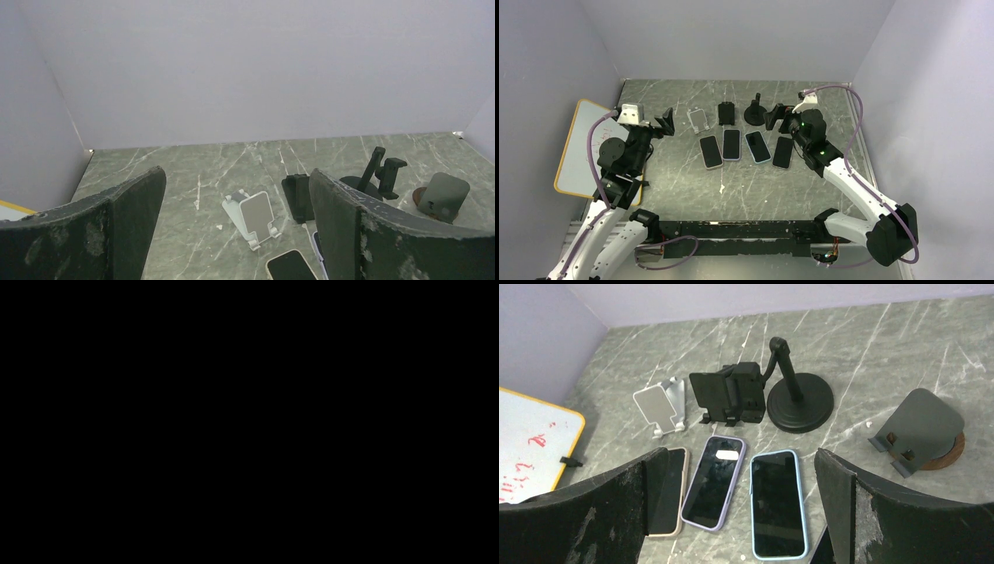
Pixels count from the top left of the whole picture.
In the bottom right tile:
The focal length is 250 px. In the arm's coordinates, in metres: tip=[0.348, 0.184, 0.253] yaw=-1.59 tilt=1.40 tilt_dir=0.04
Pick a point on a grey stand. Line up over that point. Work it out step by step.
Grey stand: pixel (920, 427)
Where the gripper would land: (805, 517)
Gap right in the image ~ 0.152 m
Gap up in the image ~ 0.085 m
Image right, in the arm's axes = (cos(yaw), sin(yaw)) = (cos(-1.59), sin(-1.59)) = (-0.019, -1.000)
Image up, in the arm's axes = (-sin(yaw), cos(yaw)) = (1.000, -0.019)
Move = gap right * image right + gap up * image up = 0.152 * (-0.019, -1.000) + 0.085 * (1.000, -0.019) = (0.082, -0.154) m
New position = tip + move = (0.348, 0.184) + (0.082, -0.154) = (0.430, 0.030) m
Length of the move = sqrt(0.082**2 + (-0.154)**2) = 0.174 m
Lined up to begin with (within 0.02 m)? 0.174 >= 0.02, so no
